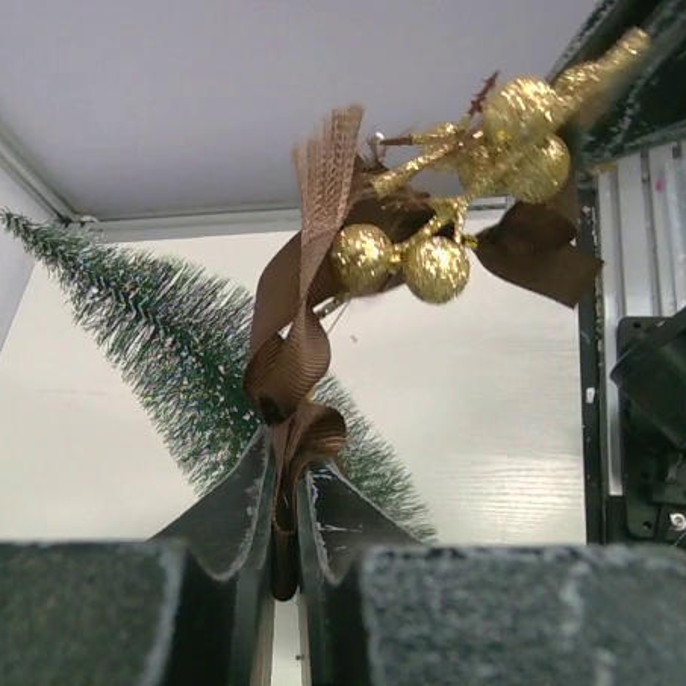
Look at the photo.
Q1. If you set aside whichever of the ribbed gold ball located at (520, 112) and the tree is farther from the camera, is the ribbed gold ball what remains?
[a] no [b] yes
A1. b

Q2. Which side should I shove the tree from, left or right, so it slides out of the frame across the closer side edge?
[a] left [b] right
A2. b

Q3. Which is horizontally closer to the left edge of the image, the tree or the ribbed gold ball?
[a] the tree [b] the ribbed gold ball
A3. a

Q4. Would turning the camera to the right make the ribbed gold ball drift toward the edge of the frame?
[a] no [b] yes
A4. a

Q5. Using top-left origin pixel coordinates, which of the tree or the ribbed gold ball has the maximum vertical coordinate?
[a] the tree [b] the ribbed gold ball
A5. a

